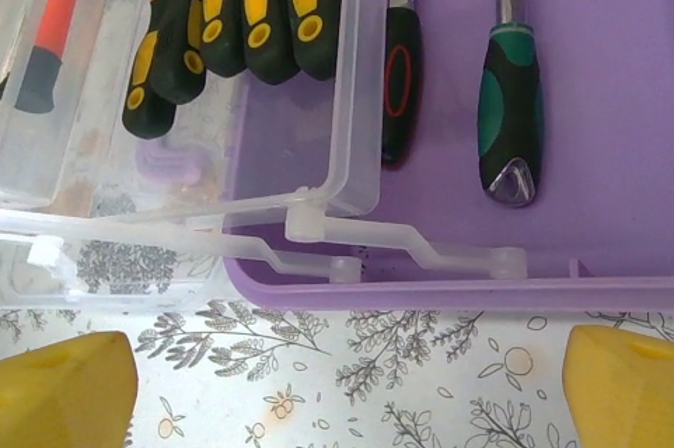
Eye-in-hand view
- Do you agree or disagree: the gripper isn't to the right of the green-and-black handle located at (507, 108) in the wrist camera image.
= agree
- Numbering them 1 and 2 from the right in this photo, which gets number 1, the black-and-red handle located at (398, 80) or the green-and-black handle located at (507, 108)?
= the green-and-black handle
